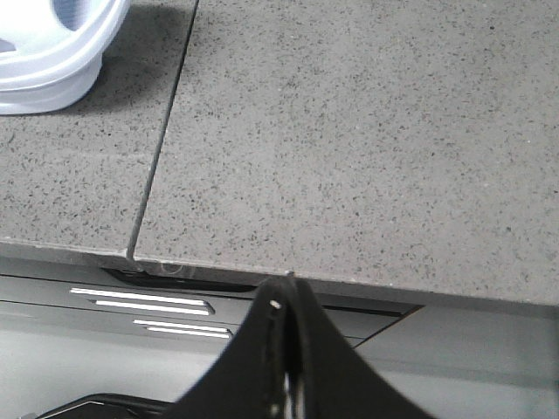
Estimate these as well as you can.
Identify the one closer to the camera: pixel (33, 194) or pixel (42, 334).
Pixel (33, 194).
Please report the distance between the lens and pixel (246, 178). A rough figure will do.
288 millimetres.
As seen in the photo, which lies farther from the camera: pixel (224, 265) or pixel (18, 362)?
Pixel (18, 362).
